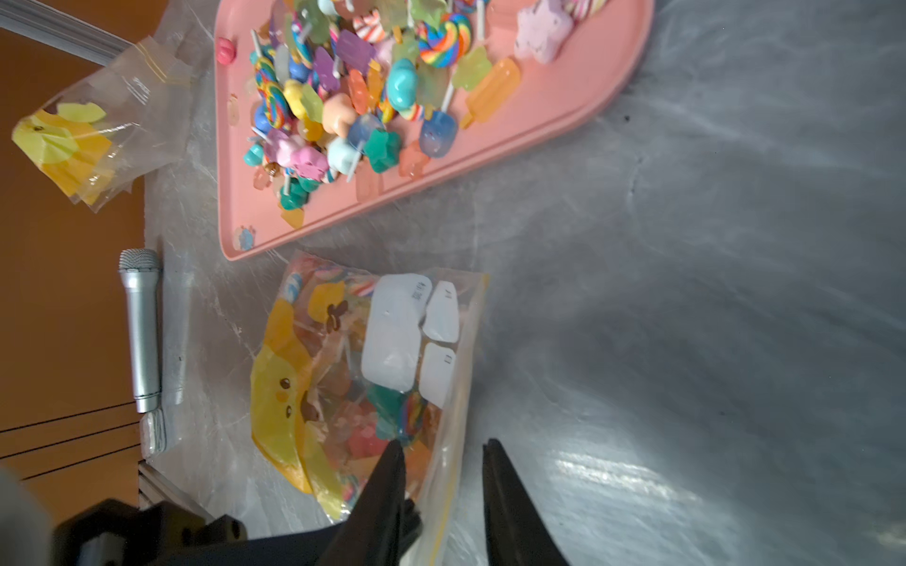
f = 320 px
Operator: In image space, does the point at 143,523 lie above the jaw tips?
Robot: No.
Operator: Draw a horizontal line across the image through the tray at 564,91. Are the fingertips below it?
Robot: Yes.
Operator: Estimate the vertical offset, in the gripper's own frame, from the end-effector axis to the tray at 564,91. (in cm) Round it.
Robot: 9 centimetres up.
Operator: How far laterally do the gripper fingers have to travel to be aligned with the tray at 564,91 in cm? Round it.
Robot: 5 centimetres to the right.
